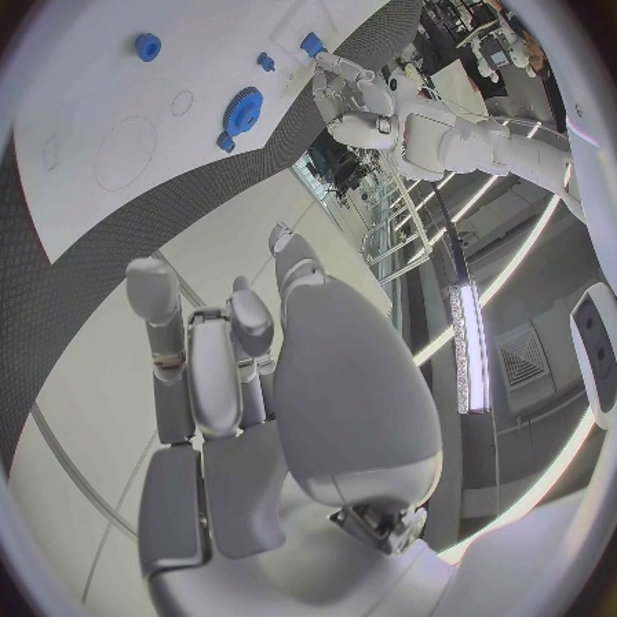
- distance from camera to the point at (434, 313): 251 centimeters
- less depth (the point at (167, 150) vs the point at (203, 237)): the point at (167, 150)
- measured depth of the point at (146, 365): 84 centimeters
